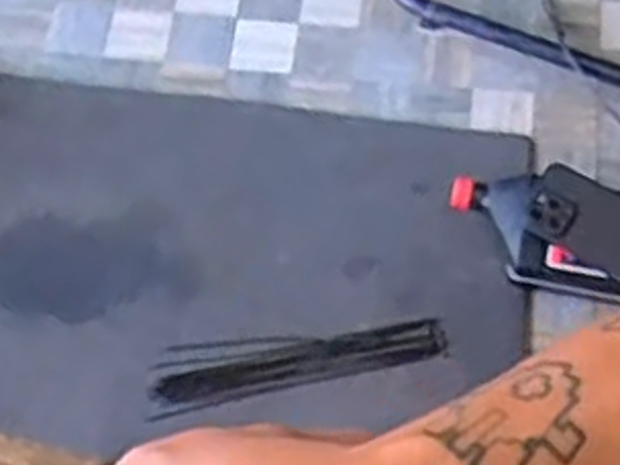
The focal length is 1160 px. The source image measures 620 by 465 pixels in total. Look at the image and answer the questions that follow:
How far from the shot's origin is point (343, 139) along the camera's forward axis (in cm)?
124.4

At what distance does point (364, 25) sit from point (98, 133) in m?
0.31

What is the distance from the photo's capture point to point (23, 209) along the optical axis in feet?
3.95

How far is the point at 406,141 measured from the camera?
4.068 ft

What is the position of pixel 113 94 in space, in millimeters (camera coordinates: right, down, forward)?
(-206, -146, 1270)

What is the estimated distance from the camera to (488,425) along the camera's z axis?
1.051ft

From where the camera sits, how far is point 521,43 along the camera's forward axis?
126.3 cm

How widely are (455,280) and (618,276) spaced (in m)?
0.17

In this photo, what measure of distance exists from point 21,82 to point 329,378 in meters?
0.47

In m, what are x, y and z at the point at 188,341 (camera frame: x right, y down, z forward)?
(-0.114, 0.105, 1.141)

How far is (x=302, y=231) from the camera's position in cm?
119.5

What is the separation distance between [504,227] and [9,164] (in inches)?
20.24

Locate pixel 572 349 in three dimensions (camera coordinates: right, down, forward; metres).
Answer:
(0.077, 0.035, 0.336)

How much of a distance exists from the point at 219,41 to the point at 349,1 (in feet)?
0.50

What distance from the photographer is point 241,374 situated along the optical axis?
3.700 feet

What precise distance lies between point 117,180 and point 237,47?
0.20 m

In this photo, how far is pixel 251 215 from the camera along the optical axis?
119.9 centimetres

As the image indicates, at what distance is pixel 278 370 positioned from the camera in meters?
1.13
